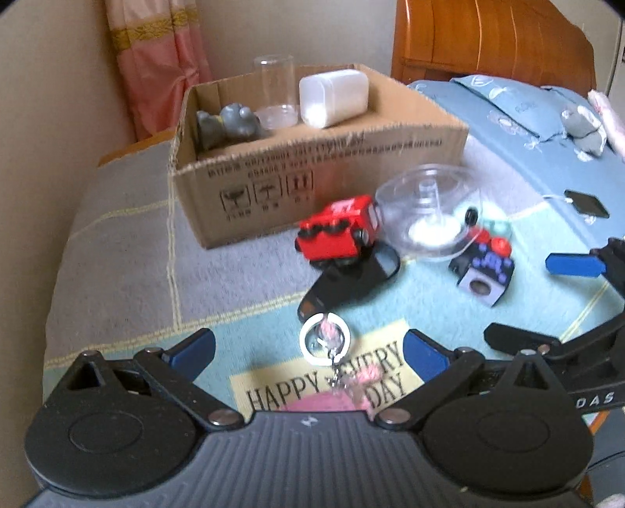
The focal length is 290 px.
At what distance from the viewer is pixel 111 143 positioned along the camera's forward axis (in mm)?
501

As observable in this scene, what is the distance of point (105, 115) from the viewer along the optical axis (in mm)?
462

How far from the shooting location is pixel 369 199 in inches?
7.99

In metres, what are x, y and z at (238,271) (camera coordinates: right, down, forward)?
(-0.052, 0.007, 0.212)

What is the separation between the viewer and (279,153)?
181mm

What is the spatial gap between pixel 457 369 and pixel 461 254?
13.2 centimetres

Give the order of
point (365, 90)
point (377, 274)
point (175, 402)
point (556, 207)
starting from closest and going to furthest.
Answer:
point (175, 402), point (377, 274), point (365, 90), point (556, 207)

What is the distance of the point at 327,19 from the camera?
778 mm

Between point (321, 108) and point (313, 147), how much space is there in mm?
155

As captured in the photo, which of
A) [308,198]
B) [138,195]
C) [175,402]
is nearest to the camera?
[175,402]

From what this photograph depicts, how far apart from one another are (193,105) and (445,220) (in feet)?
1.011

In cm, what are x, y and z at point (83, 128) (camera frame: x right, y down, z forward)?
(-41.2, -24.3, 36.6)

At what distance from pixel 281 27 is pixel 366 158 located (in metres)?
0.937

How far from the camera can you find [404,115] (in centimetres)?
30.1

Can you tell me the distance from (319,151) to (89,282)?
22.3 centimetres

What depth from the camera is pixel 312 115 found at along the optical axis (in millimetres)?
316

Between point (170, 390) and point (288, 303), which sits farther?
point (288, 303)

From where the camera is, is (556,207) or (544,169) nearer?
(556,207)

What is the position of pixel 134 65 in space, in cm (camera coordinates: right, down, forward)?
(-41.7, -46.8, 48.0)

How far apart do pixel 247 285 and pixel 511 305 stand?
0.204 m

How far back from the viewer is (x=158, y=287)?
0.203 metres

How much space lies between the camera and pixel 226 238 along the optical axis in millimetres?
223

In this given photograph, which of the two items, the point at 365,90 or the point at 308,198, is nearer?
the point at 308,198
